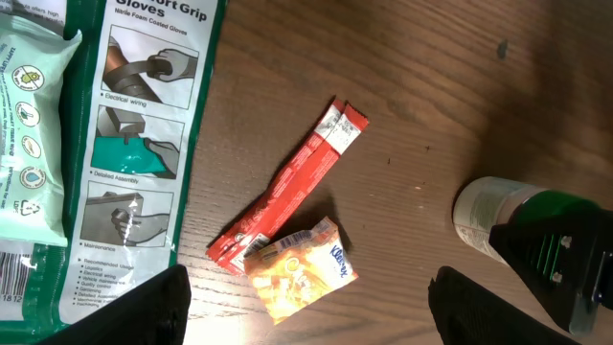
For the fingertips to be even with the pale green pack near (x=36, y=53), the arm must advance 97 millimeters.
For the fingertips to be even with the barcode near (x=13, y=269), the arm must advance 74 millimeters.
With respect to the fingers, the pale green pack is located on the left.
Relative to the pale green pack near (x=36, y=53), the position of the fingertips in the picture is lower.
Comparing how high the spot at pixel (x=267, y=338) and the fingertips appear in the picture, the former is lower.
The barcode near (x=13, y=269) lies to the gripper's left.
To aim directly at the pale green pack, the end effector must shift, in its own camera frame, up.
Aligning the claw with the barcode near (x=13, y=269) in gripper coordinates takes 182 millimeters to the left and 65 millimeters down.
